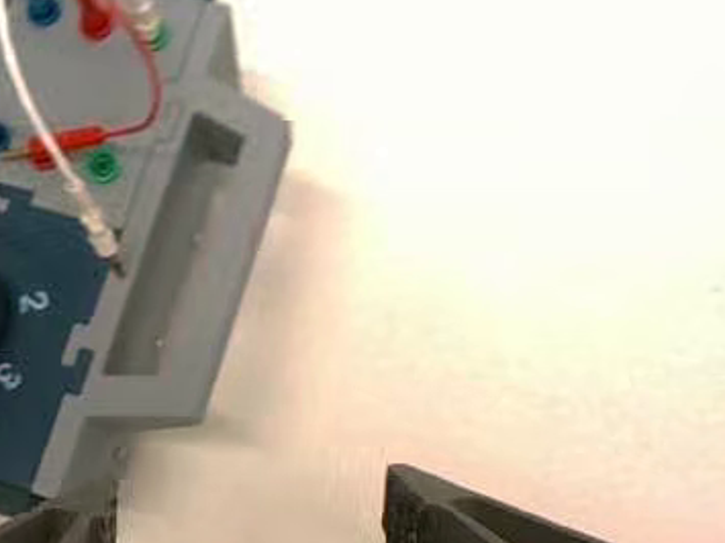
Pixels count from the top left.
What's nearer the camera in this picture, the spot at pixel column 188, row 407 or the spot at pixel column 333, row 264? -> The spot at pixel column 188, row 407 is nearer the lens.
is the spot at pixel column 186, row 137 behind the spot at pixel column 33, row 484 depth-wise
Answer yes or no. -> yes
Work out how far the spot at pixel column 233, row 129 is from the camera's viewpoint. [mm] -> Somewhere near 328 mm.
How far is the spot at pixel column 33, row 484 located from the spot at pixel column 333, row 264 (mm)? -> approx 177 mm
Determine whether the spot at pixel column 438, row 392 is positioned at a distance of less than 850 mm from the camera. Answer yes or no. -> yes
